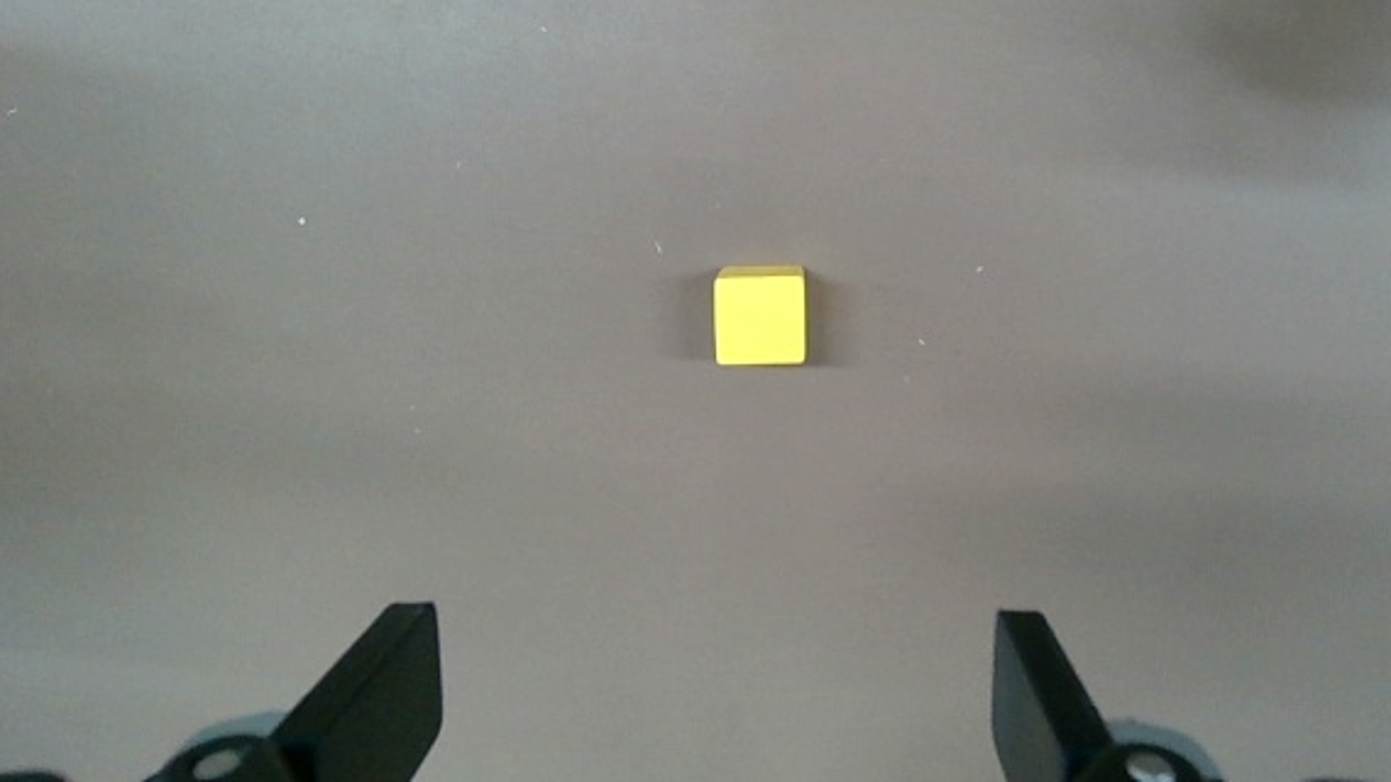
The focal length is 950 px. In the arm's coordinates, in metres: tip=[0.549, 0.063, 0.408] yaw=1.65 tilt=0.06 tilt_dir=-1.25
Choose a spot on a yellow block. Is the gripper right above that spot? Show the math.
Yellow block: at (759, 299)
Going straight down, the gripper lands at: (799, 312)
Error right in the image ≈ -0.022 m
Error up in the image ≈ 0.008 m
Image right, in the arm's axes = (cos(yaw), sin(yaw)) = (cos(1.65), sin(1.65)) = (-0.079, 0.997)
Image up, in the arm's axes = (-sin(yaw), cos(yaw)) = (-0.997, -0.079)
Move = error right × image right + error up × image up = -0.022 × (-0.079, 0.997) + 0.008 × (-0.997, -0.079) = (-0.006, -0.023) m
Target = tip + move = (0.549, 0.063) + (-0.006, -0.023) = (0.543, 0.040) m
Length of the move = √((-0.006)² + (-0.023)²) = 0.024 m
Lined up (within 0.02 m)? 0.024 ≥ 0.02, so no
